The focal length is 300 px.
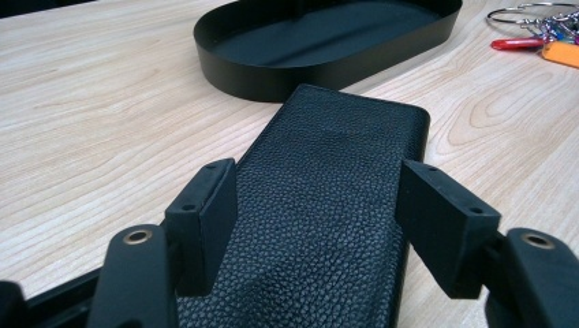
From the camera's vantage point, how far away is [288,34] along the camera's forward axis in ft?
1.050

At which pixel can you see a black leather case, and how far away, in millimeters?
[328, 205], 144 millimeters

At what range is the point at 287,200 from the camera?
14.7 cm

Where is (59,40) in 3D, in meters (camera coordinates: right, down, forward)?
(-0.247, -0.133, 0.317)

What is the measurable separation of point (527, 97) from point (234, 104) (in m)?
0.237

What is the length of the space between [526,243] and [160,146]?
7.73 inches

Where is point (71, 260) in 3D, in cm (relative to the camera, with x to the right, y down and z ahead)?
(-10.6, 4.7, 14.3)

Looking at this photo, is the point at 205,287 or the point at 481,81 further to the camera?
the point at 481,81

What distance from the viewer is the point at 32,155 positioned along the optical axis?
0.195 metres

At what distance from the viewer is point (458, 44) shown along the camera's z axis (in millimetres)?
305

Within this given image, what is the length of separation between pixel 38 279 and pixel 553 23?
0.464m

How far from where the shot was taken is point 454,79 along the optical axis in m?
0.256

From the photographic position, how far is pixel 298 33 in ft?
1.057

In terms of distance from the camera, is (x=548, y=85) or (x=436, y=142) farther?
(x=548, y=85)

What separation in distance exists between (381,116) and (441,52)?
15.7cm

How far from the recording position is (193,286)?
74 mm

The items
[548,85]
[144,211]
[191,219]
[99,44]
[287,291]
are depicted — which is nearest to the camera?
[191,219]

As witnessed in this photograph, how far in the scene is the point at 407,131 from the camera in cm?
18.2
